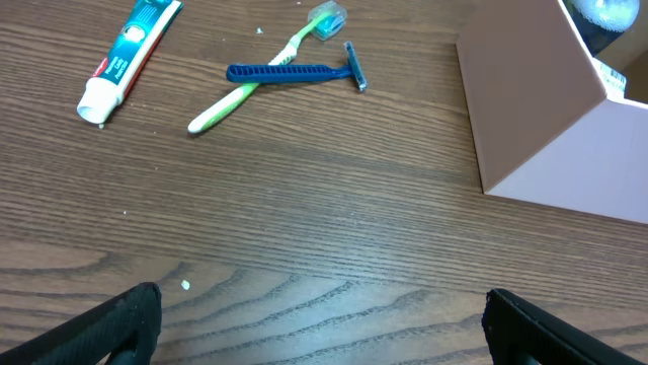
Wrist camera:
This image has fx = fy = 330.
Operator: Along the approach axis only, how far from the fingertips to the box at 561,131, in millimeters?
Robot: 108 mm
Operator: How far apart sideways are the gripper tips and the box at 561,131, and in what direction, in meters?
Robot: right 0.134 m
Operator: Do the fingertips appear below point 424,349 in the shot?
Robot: no
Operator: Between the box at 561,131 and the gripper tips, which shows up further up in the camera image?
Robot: the box at 561,131
